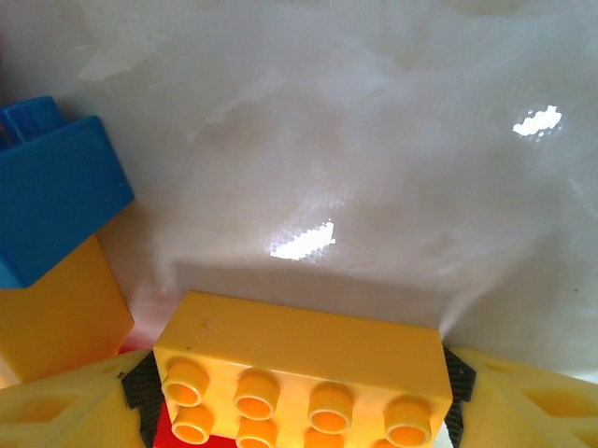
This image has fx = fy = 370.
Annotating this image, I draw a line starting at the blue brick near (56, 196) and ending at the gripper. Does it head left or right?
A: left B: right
B
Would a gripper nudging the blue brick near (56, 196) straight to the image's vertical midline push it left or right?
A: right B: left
A
